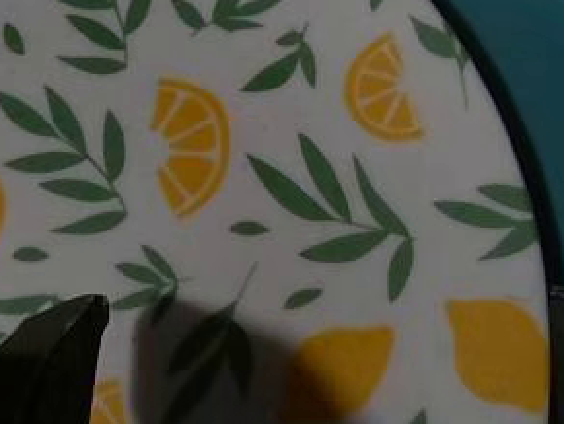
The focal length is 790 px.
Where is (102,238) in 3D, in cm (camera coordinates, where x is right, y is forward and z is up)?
(-2.9, 12.8, -0.4)

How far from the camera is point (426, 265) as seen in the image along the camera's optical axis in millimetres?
111

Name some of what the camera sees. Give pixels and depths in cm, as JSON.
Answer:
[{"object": "lemon-patterned plate", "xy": [90, 232], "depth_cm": 12.9}]

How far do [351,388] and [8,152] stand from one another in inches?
2.87

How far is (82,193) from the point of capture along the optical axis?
0.132 meters

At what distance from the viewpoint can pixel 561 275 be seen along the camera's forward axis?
0.118 metres

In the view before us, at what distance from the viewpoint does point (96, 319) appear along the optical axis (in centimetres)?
10.8

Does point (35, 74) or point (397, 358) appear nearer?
point (397, 358)

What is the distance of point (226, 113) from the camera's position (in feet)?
0.427

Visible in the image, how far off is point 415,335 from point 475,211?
0.064 ft

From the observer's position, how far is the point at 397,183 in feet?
0.383

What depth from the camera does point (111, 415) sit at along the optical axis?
11.6 centimetres

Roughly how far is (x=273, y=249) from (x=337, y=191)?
1.3cm

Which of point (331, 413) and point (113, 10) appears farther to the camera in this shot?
point (113, 10)

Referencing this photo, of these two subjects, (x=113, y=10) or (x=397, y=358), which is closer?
(x=397, y=358)

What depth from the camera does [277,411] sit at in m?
0.111

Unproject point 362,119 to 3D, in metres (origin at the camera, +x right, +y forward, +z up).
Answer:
(0.012, 0.122, 0.014)
